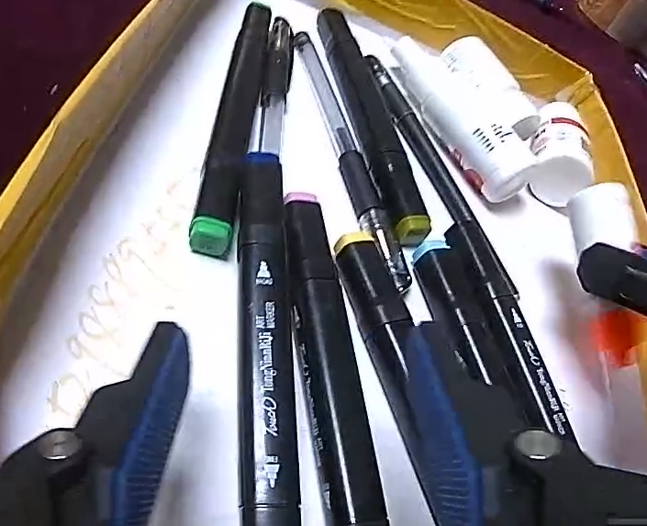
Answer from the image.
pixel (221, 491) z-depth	13.8 centimetres
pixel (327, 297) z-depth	17.1 centimetres
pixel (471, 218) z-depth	22.8 centimetres
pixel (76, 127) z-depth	14.3 centimetres
